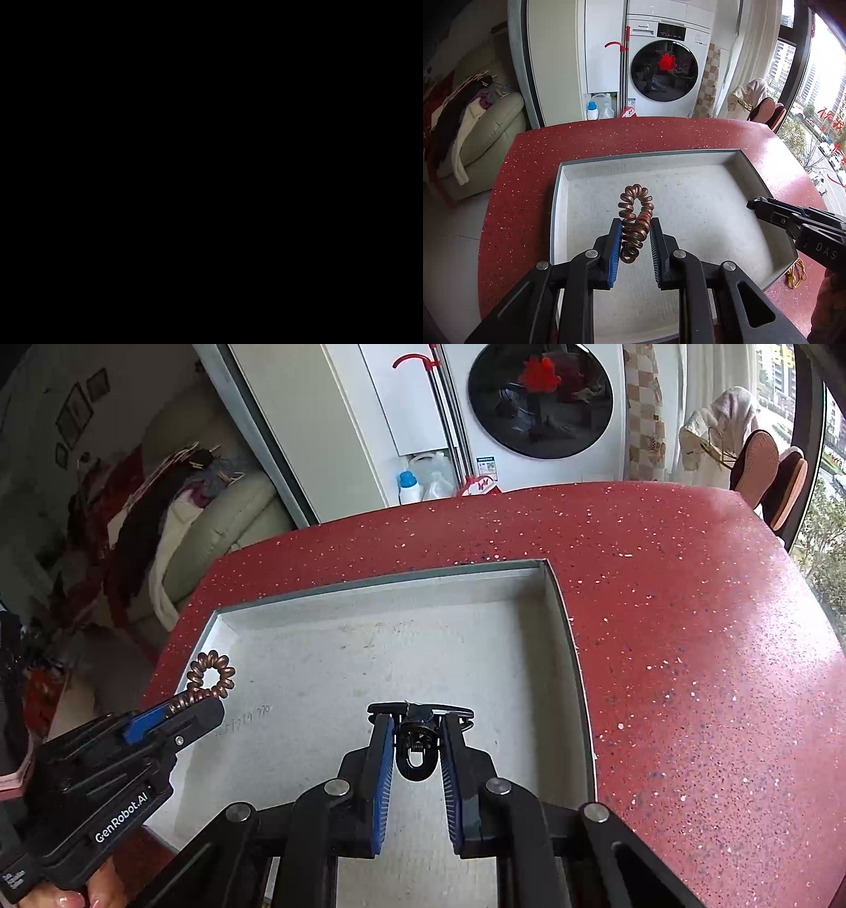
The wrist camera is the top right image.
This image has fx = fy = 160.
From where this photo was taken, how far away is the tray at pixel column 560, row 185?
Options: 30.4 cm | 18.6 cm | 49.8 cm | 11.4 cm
18.6 cm
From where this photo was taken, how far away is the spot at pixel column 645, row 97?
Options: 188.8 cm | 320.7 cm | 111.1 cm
111.1 cm
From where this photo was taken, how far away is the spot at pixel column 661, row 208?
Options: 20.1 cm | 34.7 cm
20.1 cm
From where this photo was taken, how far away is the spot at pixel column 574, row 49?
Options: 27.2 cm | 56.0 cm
56.0 cm
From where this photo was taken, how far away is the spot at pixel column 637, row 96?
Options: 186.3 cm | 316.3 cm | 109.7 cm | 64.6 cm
109.7 cm
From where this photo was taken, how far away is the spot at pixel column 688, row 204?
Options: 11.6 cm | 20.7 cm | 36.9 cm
20.7 cm
